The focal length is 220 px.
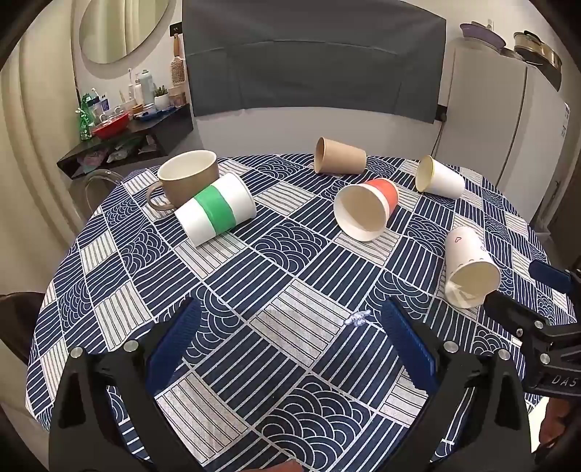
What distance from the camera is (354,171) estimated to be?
398mm

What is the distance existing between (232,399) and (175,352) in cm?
11.7

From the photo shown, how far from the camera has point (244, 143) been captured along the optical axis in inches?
38.10

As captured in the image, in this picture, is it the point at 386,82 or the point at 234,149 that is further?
the point at 234,149

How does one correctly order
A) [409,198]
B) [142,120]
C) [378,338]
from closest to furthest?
1. [378,338]
2. [409,198]
3. [142,120]

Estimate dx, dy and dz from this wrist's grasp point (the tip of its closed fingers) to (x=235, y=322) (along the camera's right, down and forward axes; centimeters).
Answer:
(-5.4, 5.1, 7.6)

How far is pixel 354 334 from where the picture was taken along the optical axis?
7.72 inches

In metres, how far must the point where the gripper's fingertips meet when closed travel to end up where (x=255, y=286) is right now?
0.115

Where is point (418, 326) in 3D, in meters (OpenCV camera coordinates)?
(0.055, 0.039, 0.080)

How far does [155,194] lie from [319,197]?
0.309 metres

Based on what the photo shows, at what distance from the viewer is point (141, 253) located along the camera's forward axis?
10.43 inches

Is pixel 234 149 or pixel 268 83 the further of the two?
pixel 234 149

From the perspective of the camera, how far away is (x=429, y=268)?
9.85 inches

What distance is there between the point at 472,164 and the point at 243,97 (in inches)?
41.53

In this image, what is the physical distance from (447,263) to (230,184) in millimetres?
285

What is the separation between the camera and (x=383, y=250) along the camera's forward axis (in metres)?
0.275

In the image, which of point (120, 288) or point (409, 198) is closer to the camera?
point (120, 288)

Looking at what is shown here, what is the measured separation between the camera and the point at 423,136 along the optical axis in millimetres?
921

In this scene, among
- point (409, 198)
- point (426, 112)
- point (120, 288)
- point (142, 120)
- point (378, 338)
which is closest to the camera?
point (378, 338)

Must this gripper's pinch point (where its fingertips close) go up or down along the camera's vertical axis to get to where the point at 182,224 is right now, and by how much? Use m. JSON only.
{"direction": "up", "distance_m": 0.049}

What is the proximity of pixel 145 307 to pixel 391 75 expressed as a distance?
1.126 meters

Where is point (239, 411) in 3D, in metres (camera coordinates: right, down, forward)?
(-0.043, 0.147, 0.143)

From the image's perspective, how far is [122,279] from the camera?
0.233 meters

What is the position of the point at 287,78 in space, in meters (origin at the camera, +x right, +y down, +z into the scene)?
(-0.011, -0.651, 0.754)

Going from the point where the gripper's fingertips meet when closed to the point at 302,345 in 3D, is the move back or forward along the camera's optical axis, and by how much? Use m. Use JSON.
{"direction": "forward", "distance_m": 0.060}

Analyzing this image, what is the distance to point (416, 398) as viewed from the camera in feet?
0.463

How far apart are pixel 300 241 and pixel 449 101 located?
3.817 feet
